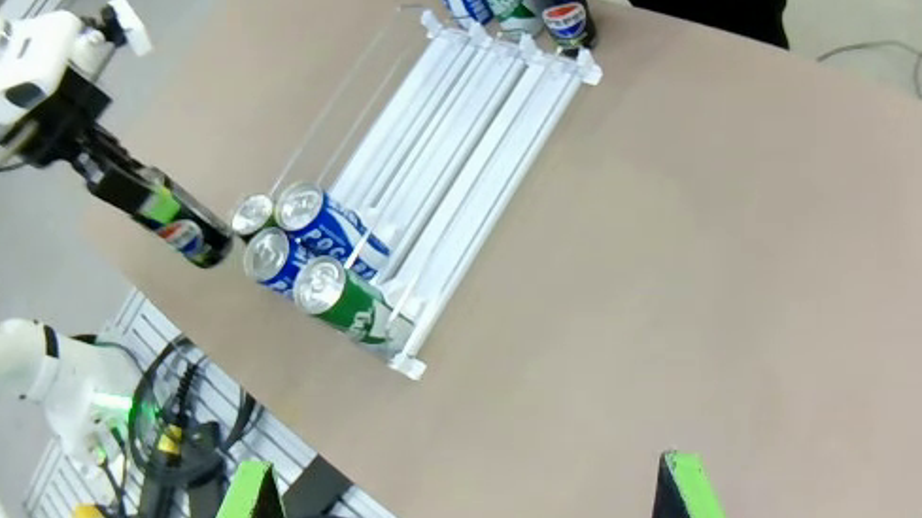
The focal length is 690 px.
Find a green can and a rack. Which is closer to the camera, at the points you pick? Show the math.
Green can: at (329, 293), depth ~ 55.9 cm
Rack: at (443, 135), depth ~ 75.7 cm
Compare the depths: 55.9 < 75.7
Closer: green can
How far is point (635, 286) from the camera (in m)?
0.616
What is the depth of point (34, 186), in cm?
285.2
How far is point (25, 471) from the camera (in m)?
2.159
